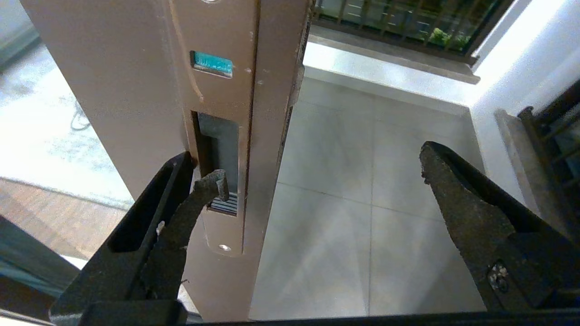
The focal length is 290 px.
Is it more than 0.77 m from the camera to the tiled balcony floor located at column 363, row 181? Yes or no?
yes
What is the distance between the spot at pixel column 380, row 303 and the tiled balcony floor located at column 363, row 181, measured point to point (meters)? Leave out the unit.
0.51
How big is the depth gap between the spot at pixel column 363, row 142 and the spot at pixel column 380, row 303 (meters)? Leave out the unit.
0.36
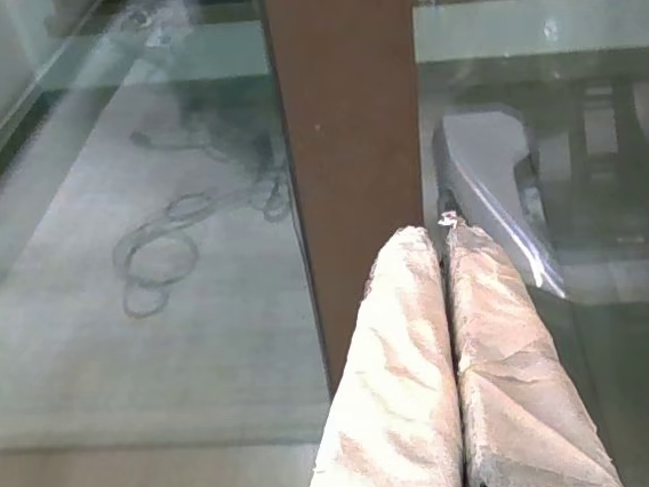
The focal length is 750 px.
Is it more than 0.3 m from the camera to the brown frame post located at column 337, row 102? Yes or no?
yes
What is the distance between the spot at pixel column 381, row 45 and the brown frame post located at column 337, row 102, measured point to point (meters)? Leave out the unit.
0.04
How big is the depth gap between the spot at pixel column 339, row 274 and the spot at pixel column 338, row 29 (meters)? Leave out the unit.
0.11
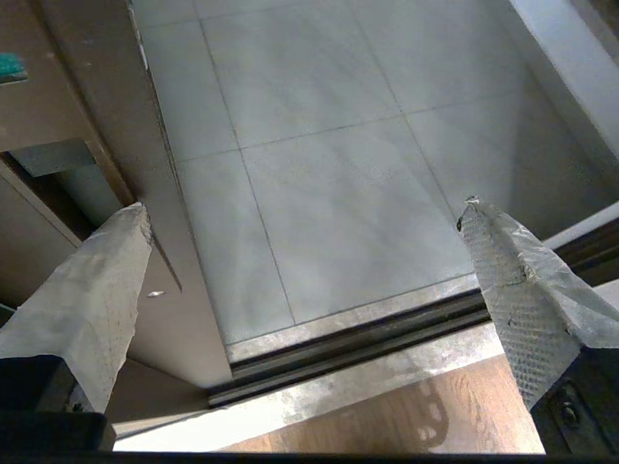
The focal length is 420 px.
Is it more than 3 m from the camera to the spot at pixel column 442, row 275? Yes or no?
no
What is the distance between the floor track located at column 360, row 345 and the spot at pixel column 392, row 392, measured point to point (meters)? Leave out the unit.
0.16
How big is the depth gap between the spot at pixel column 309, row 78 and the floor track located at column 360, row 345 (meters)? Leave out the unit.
0.20
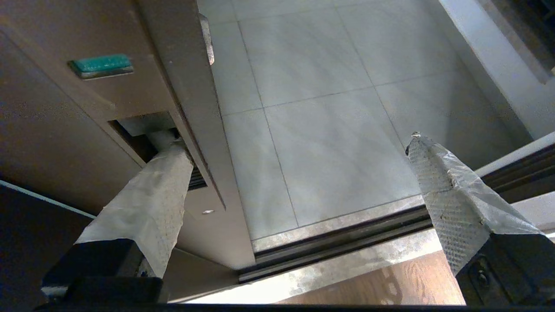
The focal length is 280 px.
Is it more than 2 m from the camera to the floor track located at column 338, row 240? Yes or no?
no
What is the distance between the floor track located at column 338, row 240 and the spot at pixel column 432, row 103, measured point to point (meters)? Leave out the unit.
0.86
